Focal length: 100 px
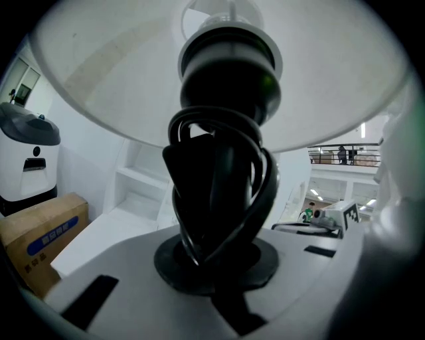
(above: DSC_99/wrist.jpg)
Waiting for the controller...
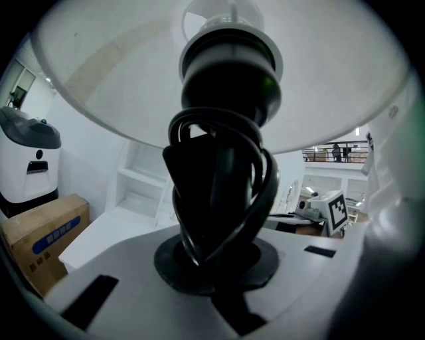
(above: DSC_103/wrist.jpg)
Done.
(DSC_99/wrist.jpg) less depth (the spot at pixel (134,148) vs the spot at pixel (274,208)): spot at pixel (134,148)
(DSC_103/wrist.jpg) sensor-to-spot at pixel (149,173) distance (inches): 26
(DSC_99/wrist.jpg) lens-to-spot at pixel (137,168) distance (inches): 23
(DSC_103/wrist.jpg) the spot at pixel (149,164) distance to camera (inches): 26
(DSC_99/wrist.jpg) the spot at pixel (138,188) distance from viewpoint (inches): 24
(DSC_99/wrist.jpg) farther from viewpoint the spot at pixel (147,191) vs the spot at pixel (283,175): spot at pixel (283,175)
